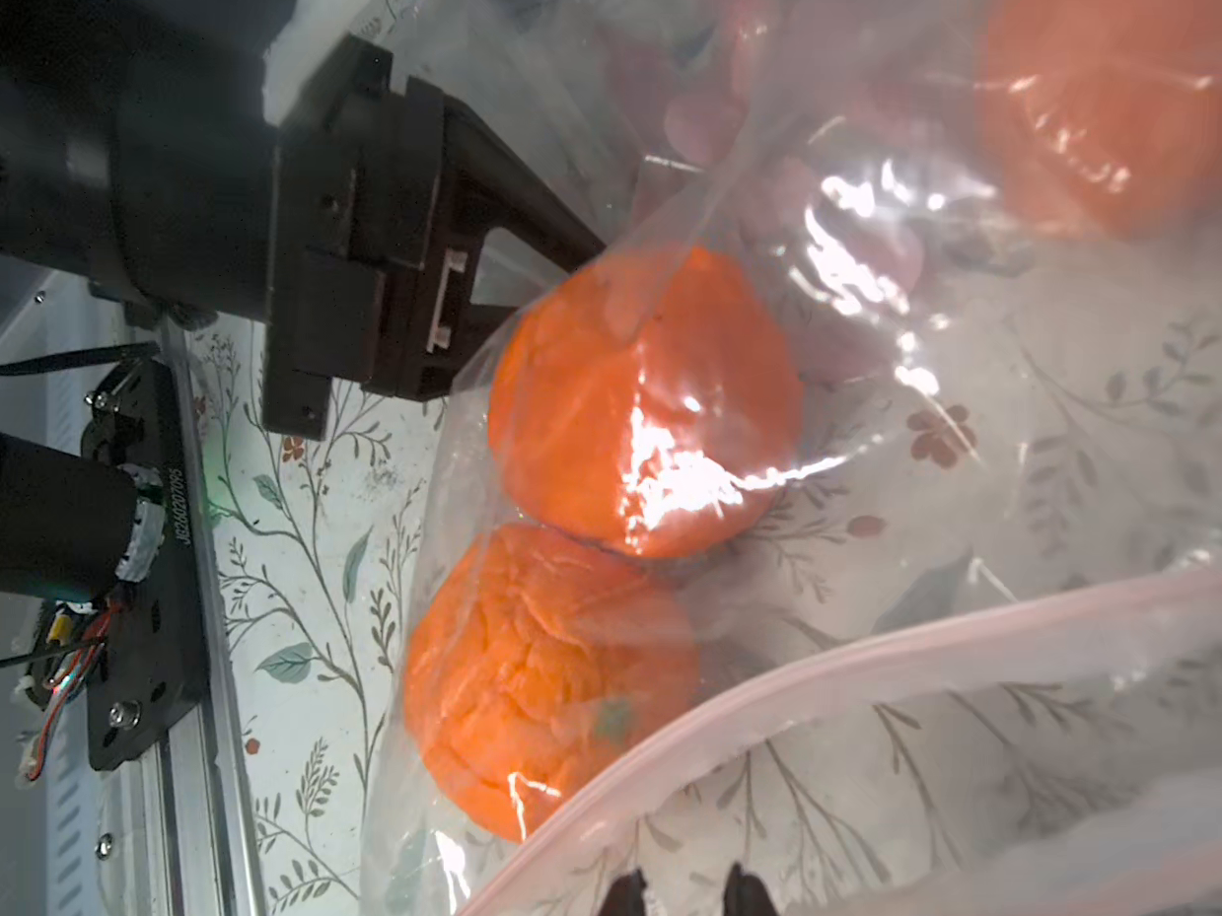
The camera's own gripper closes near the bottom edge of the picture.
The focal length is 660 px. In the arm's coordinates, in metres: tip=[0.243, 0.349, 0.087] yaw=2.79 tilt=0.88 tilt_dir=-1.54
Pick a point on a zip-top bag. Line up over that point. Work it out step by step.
Zip-top bag: at (1106, 366)
Going straight down, the gripper lands at: (823, 864)
Offset right in the picture ≈ 0.075 m
Offset up in the picture ≈ 0.104 m
Picture right, in the arm's axes = (cos(yaw), sin(yaw)) = (cos(2.79), sin(2.79)) = (-0.939, 0.344)
Picture up, in the arm's axes = (-sin(yaw), cos(yaw)) = (-0.344, -0.939)
Move = offset right × picture right + offset up × picture up = 0.075 × (-0.939, 0.344) + 0.104 × (-0.344, -0.939) = (-0.106, -0.072) m
Goal = tip + move = (0.243, 0.349) + (-0.106, -0.072) = (0.137, 0.277) m
Length of the move = √((-0.106)² + (-0.072)²) = 0.128 m
Lined up already (within 0.02 m)? 0.128 ≥ 0.02, so no
